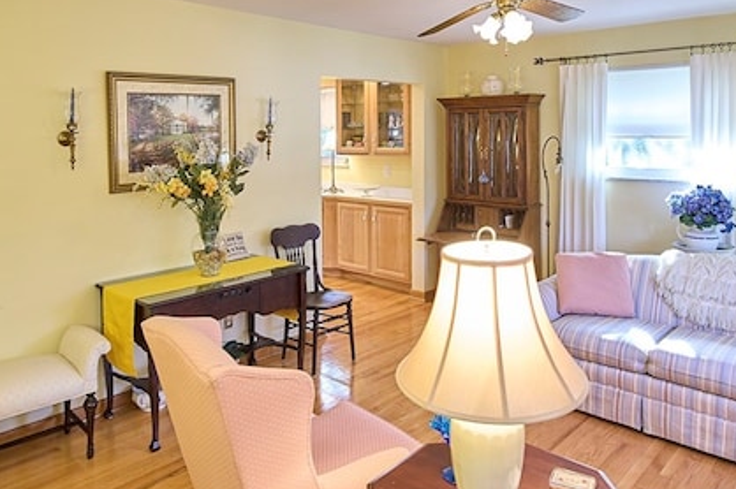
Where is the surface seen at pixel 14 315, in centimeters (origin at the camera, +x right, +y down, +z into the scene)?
(-194, 39, 351)

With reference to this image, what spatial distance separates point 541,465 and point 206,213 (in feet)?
8.74

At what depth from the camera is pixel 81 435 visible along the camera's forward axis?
3.58 m

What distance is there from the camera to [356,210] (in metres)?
7.08

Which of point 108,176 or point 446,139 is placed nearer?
point 108,176

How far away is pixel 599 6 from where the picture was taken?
13.8ft

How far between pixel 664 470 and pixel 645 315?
109 centimetres

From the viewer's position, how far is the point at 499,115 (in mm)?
5763

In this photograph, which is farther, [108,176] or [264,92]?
[264,92]

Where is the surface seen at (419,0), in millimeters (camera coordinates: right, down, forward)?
(330, -1543, 4051)

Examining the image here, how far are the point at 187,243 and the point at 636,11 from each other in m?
3.49

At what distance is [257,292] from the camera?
13.1ft

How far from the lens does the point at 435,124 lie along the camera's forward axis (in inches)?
249

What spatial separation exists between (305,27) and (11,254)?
2.64m

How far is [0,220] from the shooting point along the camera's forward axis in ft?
11.2

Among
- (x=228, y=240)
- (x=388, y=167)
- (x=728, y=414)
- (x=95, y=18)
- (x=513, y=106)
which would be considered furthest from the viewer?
(x=388, y=167)

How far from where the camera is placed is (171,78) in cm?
406

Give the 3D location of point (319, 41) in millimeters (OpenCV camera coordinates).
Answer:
(-376, -1585, 5000)

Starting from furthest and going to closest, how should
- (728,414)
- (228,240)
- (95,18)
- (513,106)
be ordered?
(513,106) → (228,240) → (95,18) → (728,414)

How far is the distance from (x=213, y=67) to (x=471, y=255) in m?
3.38

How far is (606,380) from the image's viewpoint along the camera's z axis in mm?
3600

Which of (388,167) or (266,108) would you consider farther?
(388,167)

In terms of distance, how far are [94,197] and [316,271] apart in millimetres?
1786
